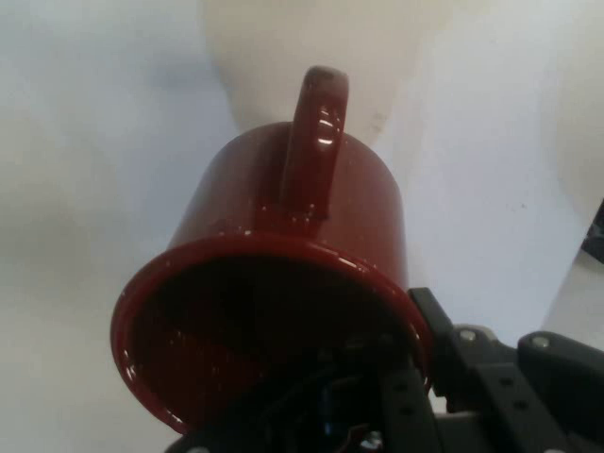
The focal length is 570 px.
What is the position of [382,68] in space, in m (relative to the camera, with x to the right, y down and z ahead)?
(0.040, -0.080, 0.292)

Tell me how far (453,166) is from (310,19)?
107 mm

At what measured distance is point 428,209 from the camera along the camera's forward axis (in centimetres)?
31.6

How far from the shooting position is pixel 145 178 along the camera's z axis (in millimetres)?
317

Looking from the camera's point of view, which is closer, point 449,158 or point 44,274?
point 449,158

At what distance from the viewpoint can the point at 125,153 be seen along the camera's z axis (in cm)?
31.3

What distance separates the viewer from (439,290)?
1.089 ft

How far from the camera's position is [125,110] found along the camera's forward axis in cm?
30.5

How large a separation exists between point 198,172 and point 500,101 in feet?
0.536

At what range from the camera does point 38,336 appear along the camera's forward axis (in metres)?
0.355

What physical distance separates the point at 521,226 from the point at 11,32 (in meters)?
0.288

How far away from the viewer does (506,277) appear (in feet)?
1.074

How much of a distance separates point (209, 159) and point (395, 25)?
0.119 metres

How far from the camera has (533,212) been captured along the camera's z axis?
12.34 inches

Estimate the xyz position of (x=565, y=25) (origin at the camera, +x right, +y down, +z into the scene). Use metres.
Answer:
(0.128, -0.098, 0.281)

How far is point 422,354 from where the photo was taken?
0.149 meters

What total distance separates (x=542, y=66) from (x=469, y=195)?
7.4 cm

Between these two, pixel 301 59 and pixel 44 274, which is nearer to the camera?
pixel 301 59

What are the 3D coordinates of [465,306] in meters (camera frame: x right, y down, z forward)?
(0.095, 0.047, 0.335)

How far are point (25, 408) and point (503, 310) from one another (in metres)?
0.307
